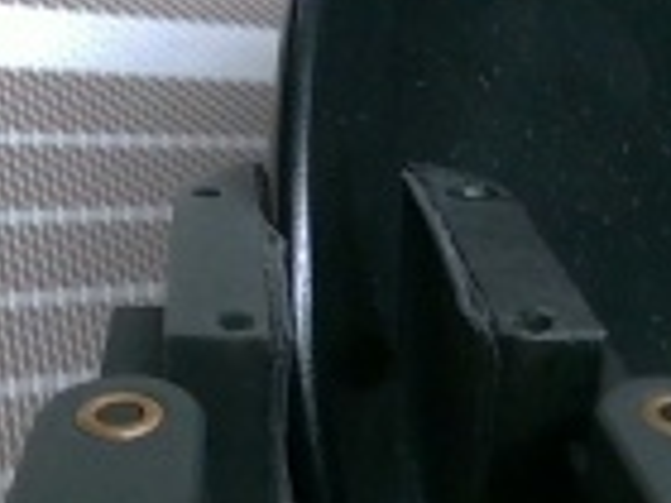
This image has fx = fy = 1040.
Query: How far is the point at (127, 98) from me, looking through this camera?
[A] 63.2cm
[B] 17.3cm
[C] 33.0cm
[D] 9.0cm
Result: B
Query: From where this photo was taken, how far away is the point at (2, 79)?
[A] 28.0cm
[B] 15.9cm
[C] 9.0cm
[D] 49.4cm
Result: B
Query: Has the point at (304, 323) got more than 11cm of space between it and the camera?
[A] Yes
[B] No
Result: B
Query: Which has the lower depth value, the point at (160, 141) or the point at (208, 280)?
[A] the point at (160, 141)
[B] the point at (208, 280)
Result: B
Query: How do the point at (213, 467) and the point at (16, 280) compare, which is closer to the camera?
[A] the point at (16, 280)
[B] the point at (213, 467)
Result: B
